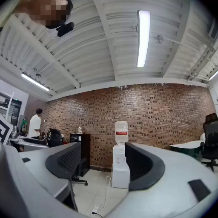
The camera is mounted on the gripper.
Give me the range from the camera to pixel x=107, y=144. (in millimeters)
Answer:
1534 mm.
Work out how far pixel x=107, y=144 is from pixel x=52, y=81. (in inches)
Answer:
Just about 120.4 in.
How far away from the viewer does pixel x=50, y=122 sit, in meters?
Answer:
2.076 m or so.
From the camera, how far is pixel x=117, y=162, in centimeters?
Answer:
It's about 91.6 cm away.
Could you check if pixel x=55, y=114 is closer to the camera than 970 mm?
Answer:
Nope.
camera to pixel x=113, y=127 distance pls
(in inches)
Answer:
Pixel x=113, y=127 sits about 65.0 in away.
